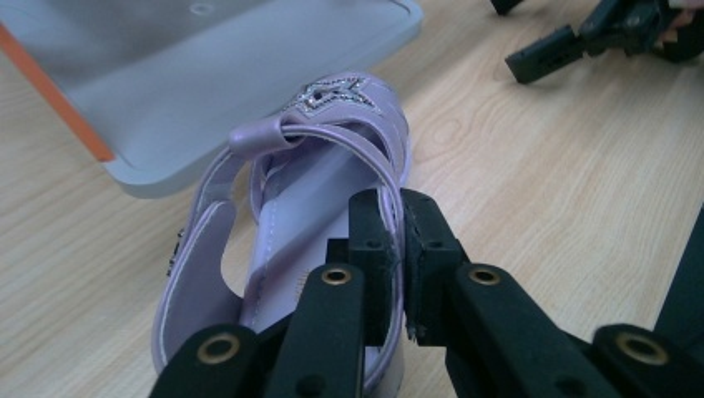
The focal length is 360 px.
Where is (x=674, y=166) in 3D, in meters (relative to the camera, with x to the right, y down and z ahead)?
(0.188, -0.018, 0.207)

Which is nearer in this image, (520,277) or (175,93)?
(520,277)

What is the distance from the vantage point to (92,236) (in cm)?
16.9

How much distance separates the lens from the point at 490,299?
0.06 metres

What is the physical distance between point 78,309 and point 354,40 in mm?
222

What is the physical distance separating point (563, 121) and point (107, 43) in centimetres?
30.5

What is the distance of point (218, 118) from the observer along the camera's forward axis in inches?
8.02

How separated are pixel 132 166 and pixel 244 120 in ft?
0.20

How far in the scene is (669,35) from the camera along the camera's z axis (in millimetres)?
243

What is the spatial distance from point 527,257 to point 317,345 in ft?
0.48

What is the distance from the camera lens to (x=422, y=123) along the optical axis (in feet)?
0.72

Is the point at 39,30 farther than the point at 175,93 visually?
Yes

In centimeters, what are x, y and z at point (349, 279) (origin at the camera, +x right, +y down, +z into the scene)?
(0.0, 1.6, 7.1)

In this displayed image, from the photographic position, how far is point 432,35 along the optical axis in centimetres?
27.4

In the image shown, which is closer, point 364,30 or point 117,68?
point 117,68

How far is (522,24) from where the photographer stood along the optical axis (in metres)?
0.29

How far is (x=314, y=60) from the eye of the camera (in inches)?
9.38
